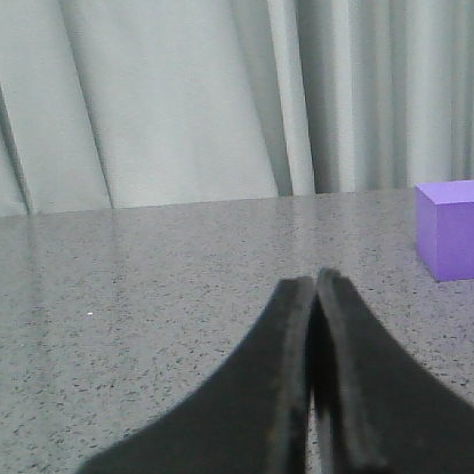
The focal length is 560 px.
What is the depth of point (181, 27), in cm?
62.5
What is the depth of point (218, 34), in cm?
62.4
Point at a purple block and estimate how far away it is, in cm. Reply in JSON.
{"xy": [467, 221], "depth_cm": 40.2}
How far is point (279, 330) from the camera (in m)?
0.09
